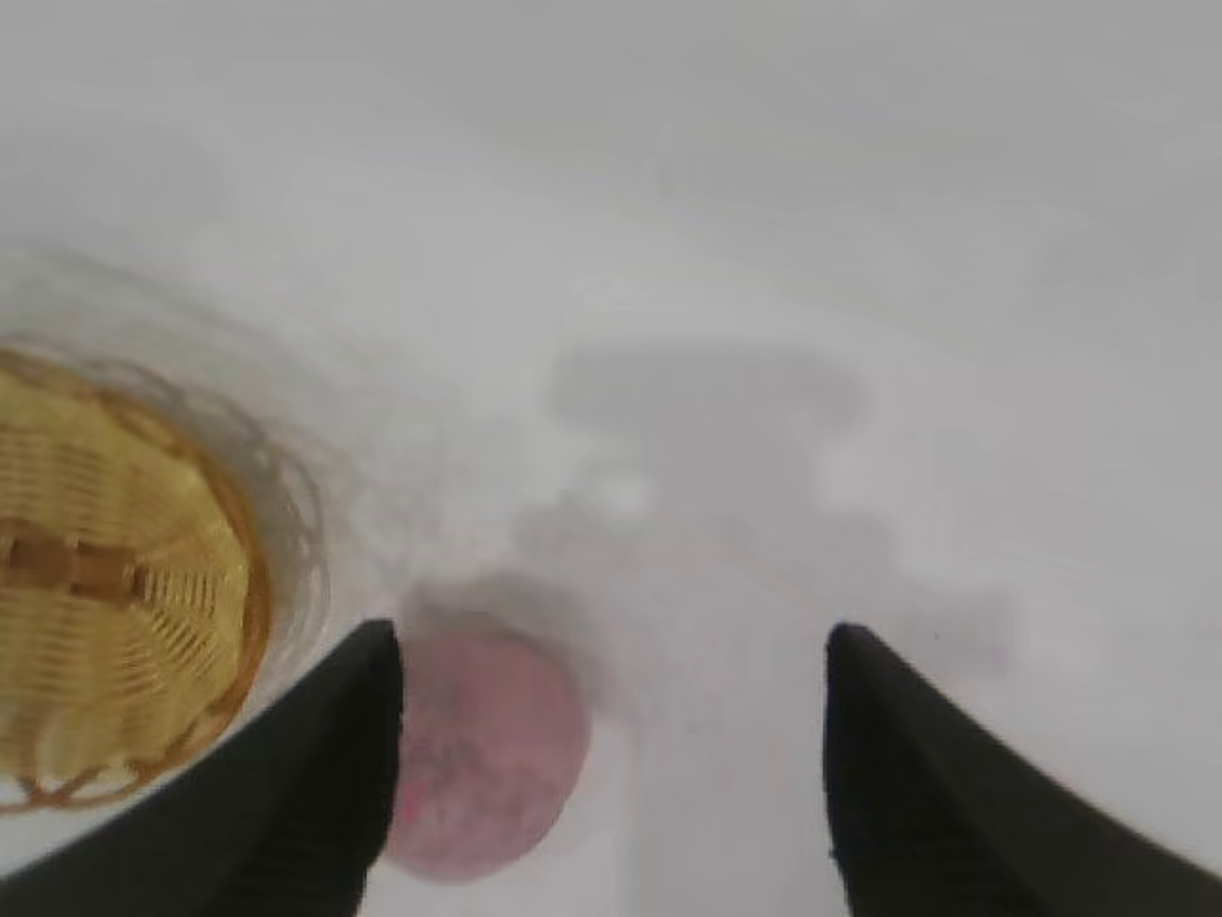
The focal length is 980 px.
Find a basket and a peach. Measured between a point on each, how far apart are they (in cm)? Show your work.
Basket: pixel (115, 600), depth: about 27.1 cm
Peach: pixel (495, 751), depth: about 22.9 cm
Difference in the image plane: about 11.3 cm
Depth difference = 27.1 - 22.9 = 4.2 cm
Total distance = sqrt(difference in the image plane^2 + depth difference^2) = sqrt(11.3^2 + 4.2^2) = 12.1 cm
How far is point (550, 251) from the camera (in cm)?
27.7
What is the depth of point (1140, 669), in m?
0.257
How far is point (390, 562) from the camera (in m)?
0.274
